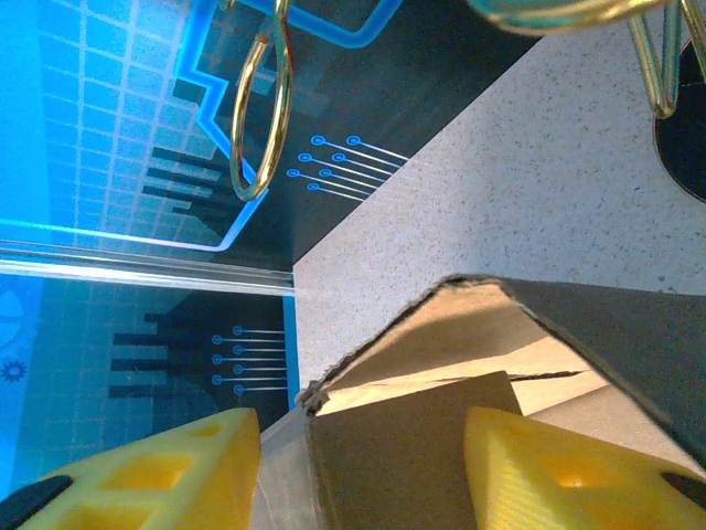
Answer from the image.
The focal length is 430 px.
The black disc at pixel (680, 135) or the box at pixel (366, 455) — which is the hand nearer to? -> The box
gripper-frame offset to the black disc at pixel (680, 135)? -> 21.2 cm to the right, 2.7 cm up, 22.4 cm forward
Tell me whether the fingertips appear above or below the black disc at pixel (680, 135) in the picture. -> Below
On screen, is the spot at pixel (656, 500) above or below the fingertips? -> Below
